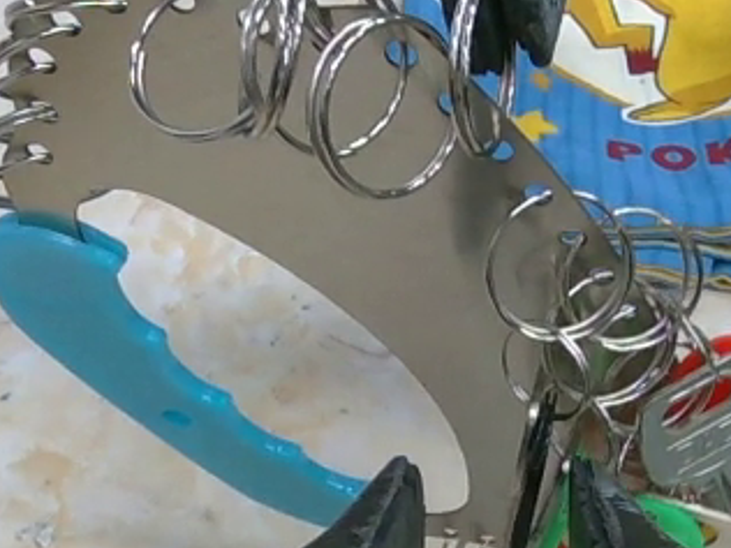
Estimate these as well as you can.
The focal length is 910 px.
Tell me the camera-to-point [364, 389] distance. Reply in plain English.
32.0 cm from the camera.
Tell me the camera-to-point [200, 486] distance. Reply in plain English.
29.4 cm from the camera.
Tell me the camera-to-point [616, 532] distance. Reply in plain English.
10.2 cm from the camera.
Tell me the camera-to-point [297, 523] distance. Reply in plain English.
28.0 cm from the camera.
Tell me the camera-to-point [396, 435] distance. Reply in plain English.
30.4 cm from the camera.
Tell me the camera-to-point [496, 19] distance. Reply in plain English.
12.0 cm from the camera.
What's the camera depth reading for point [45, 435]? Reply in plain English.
31.6 cm, roughly.
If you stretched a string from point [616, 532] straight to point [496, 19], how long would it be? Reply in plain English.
Around 6.7 cm.
